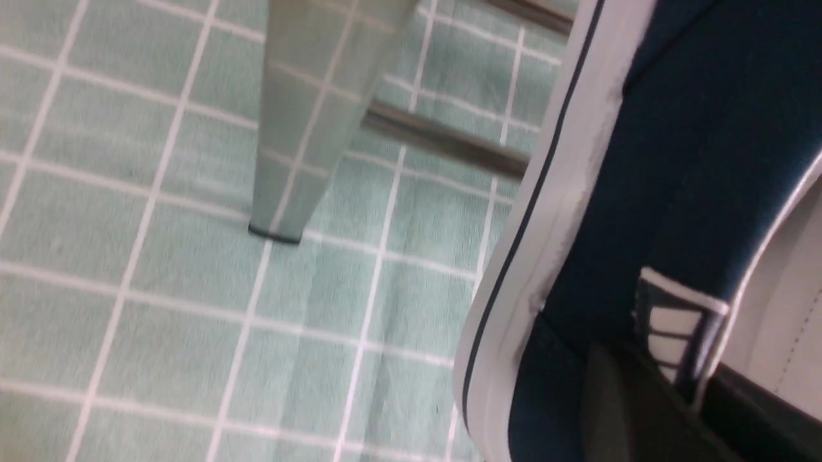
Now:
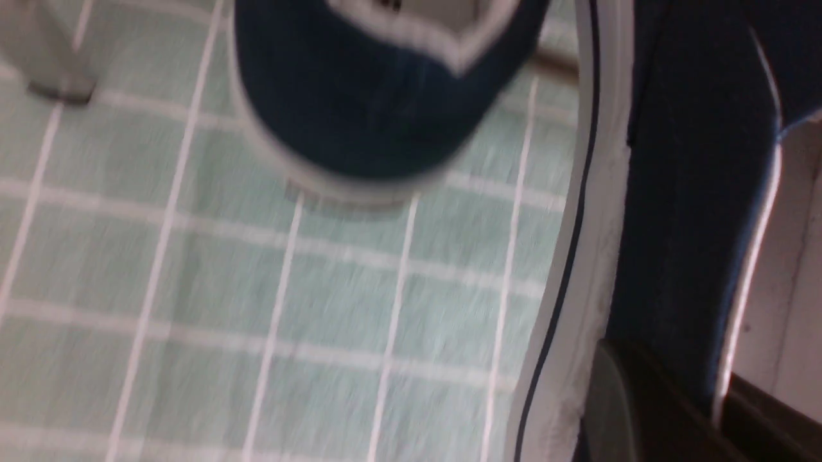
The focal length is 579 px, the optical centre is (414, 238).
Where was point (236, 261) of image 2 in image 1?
[414, 389]
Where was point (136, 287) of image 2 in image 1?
[330, 414]
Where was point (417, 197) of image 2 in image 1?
hidden
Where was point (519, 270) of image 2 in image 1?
hidden
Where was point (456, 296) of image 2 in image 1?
hidden
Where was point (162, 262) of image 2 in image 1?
[353, 390]
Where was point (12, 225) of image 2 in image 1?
[227, 354]
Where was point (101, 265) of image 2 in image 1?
[302, 392]
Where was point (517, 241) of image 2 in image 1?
hidden
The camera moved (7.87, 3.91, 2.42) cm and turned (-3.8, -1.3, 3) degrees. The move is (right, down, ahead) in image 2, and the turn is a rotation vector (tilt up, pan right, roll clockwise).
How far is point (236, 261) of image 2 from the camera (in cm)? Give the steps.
In image 1: (414, 389)
Lens distortion: small
Without the rotation = (414, 389) rotated by (3.8, 1.3, -3) degrees = (434, 348)
Shift in x = 434 - 236 = 198 px
Pixels from centre = 434 - 414 = 20 px
Depth = (focal length * move right - pixels from centre * move ahead) / shift = (579 * 7.87 - 20 * 2.42) / 198 = (4556.73 - 48.4) / 198 = 4508.33 / 198 = 22.8 cm
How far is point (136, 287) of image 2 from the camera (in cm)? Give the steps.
In image 1: (330, 414)
Lens distortion: small
Without the rotation = (330, 414) rotated by (3.8, 1.3, -3) degrees = (353, 376)
Shift in x = 353 - 136 = 217 px
Pixels from centre = 353 - 414 = -61 px
Depth = (focal length * move right - pixels from centre * move ahead) / shift = (579 * 7.87 - (-61) * 2.42) / 217 = (4556.73 - (-147.62)) / 217 = 4704.35 / 217 = 21.7 cm
